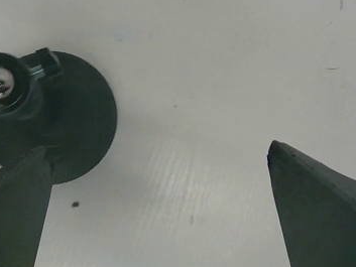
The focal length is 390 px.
Compared with the jaws, the stand at (6,96) is off to the left.
The axial distance from the jaws to the stand at (6,96) is 2.8 cm.
